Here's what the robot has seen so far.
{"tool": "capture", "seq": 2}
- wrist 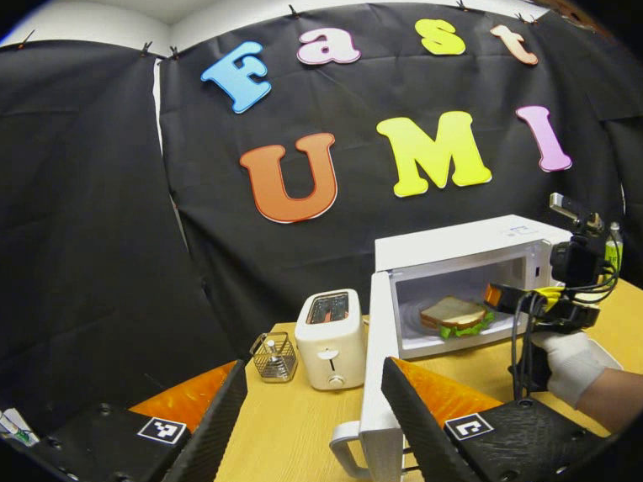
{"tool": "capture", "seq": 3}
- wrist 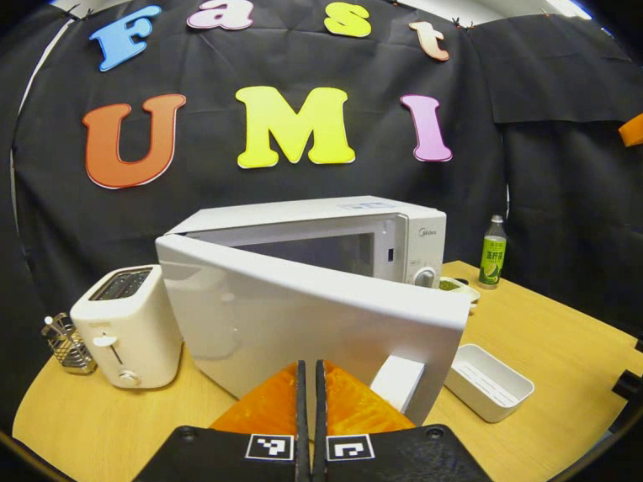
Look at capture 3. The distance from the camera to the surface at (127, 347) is 24.9 cm.
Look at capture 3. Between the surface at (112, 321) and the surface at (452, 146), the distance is 104.5 cm.
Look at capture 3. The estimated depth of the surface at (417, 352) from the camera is 11.9 cm.
